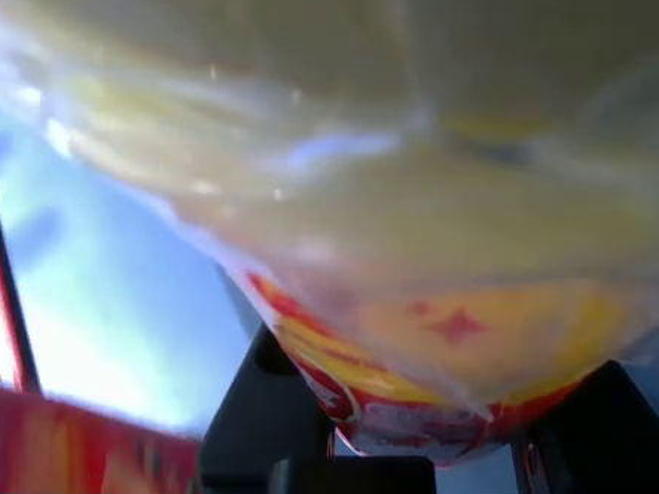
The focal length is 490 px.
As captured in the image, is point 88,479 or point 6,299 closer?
point 88,479

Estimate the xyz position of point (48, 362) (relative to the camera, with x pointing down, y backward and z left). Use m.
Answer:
(0.070, -0.311, 0.170)

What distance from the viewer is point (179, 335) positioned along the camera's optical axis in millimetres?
306

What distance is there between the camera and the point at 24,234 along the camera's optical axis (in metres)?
0.36

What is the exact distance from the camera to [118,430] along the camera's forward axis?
0.20 meters

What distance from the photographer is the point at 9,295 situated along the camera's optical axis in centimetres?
33.6

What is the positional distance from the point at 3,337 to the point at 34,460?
21.6 centimetres

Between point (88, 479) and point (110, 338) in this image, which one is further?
point (110, 338)

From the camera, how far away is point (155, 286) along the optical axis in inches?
12.75

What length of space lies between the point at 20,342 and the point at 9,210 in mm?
108

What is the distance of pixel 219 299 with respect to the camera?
31.3cm

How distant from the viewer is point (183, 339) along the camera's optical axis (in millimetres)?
304

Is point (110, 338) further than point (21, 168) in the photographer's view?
No

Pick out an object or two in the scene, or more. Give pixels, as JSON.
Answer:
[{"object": "held can", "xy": [463, 215]}]

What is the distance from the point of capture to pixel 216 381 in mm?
288

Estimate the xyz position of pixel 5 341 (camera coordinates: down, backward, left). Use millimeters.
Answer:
(59, -321, 202)

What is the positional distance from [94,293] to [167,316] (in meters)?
0.06

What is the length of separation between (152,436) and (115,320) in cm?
11.9
